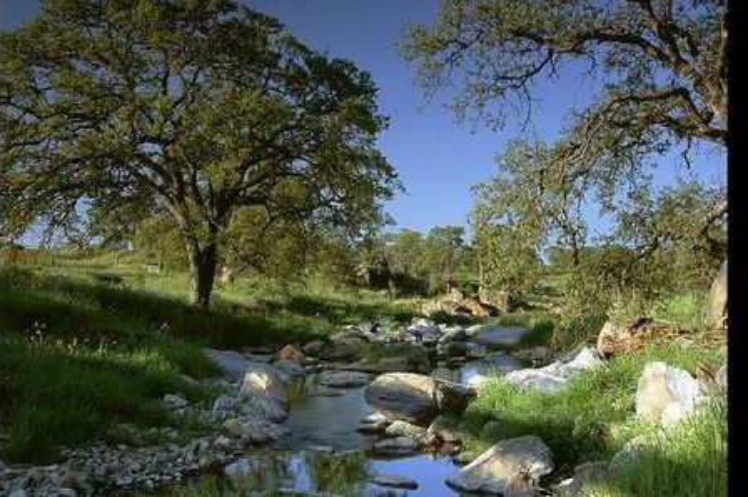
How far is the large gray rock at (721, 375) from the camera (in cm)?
874.2
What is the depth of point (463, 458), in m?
11.61
